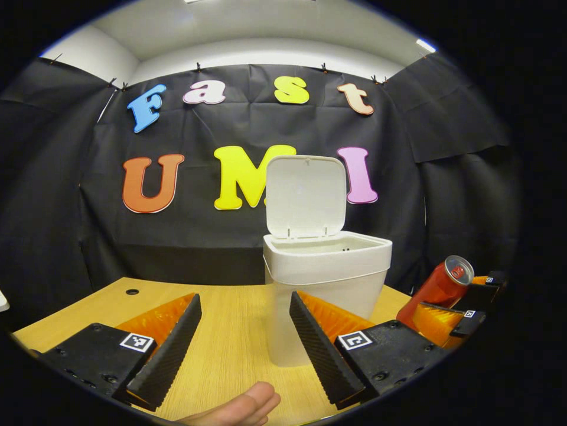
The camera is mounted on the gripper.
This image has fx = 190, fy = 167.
Prompt: What's the depth to the surface at (x=295, y=262) (cm)?
Response: Approx. 21.1 cm

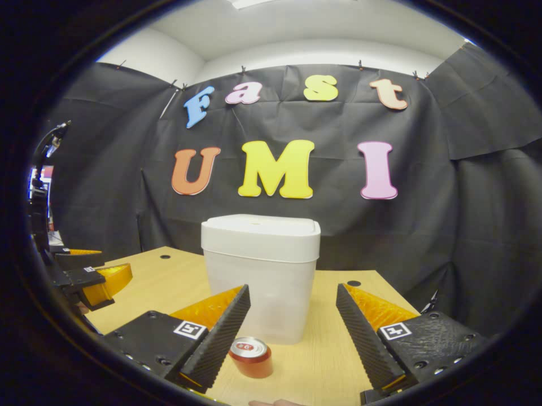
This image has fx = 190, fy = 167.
Prompt: What's the depth to the surface at (x=300, y=318) (cm)?
Response: Approx. 25.5 cm

